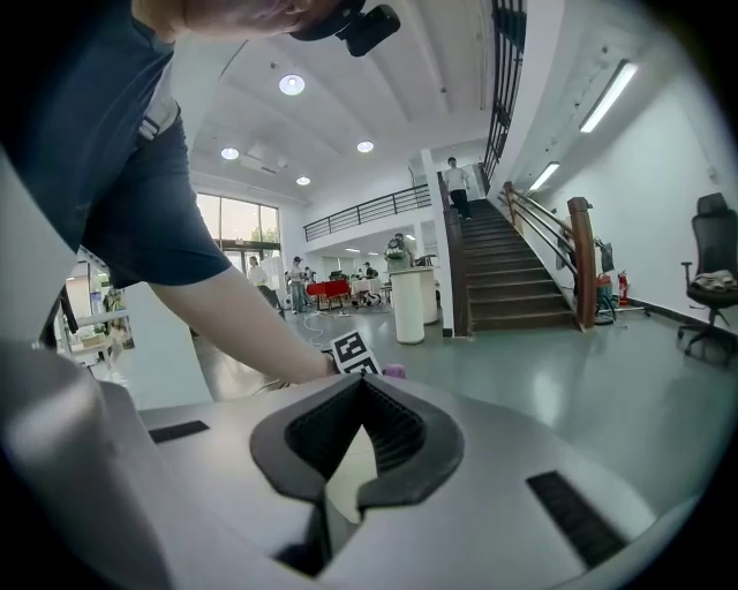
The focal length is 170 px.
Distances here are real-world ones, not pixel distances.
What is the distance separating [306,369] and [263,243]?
7486 millimetres

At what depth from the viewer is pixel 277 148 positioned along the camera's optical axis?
4.315 m

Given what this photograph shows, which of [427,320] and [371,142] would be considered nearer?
[427,320]

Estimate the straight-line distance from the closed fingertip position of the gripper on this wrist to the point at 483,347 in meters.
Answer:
1.668

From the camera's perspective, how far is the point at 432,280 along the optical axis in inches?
86.26

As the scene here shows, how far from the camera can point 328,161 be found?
553.6cm

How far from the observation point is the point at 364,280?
4.441 metres

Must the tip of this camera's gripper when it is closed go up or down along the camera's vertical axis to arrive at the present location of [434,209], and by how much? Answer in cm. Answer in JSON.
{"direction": "up", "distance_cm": 89.8}

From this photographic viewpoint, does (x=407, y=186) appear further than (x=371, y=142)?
Yes

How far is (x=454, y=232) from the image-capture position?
1.558 metres

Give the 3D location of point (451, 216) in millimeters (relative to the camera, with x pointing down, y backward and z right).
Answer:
(-747, -1554, 832)

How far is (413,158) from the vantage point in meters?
5.417

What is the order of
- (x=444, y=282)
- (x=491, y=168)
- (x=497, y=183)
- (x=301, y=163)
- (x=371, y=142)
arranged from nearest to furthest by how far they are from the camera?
(x=444, y=282)
(x=497, y=183)
(x=491, y=168)
(x=371, y=142)
(x=301, y=163)

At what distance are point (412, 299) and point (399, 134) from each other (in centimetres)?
615.6

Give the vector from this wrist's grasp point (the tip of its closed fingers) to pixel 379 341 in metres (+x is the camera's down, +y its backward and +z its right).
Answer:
(0.512, -1.804, 0.147)

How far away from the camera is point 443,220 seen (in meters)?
1.600

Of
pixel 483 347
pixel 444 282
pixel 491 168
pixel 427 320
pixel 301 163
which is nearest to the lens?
pixel 483 347

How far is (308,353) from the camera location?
29.6 centimetres

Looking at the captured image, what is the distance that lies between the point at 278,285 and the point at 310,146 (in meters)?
5.102

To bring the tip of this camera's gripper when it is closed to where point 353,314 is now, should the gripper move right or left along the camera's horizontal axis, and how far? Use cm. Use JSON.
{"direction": "left", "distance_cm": 29.0}

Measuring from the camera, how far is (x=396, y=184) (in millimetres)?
5753

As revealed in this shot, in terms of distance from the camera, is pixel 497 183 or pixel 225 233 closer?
pixel 497 183

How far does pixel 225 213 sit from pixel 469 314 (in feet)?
24.648

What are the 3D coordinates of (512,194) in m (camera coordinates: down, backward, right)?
(-1.921, -2.585, 2.862)

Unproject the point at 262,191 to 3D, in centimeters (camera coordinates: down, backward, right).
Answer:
(-390.0, -568.4, -410.8)

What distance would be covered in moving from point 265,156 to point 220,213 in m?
2.508

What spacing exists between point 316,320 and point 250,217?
547.3 centimetres
